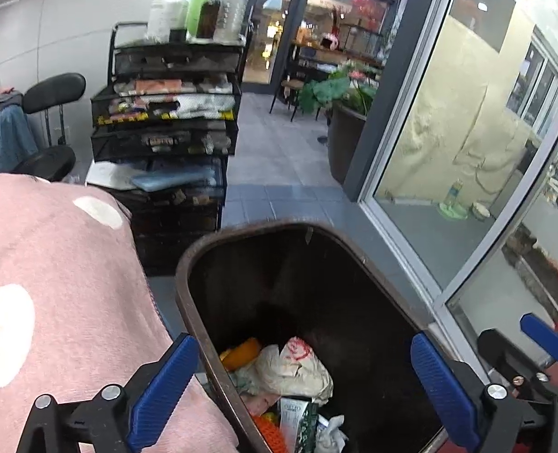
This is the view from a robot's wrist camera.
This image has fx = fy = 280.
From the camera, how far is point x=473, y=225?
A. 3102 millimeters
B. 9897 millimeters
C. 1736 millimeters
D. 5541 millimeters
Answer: C
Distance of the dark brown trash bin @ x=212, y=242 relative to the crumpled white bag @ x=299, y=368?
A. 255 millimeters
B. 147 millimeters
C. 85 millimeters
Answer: A
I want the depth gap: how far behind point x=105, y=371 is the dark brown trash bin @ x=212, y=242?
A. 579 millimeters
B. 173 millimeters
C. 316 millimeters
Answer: B
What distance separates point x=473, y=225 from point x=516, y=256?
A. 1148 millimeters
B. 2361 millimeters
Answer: A
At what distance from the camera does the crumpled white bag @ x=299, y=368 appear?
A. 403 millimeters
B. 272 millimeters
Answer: A
